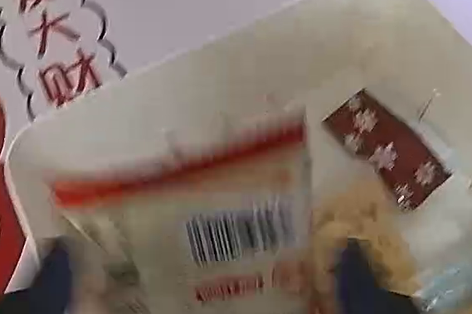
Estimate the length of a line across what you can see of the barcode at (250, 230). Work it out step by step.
True size ~ 2.5 cm
Opposite edges: (188, 243), (294, 222)
Apparent size = sqrt((294 - 188)**2 + (243 - 222)**2) = 108 px
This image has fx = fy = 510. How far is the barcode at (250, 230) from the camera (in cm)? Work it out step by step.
Distance = focal length * true size / apparent size = 510 * 2.5 / 108 = 11.8 cm
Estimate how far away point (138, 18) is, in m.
0.386
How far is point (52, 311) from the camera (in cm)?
8.8
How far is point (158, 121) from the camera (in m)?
0.278
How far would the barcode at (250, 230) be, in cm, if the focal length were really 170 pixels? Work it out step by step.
Distance = focal length * true size / apparent size = 170 * 2.5 / 108 = 3.9 cm
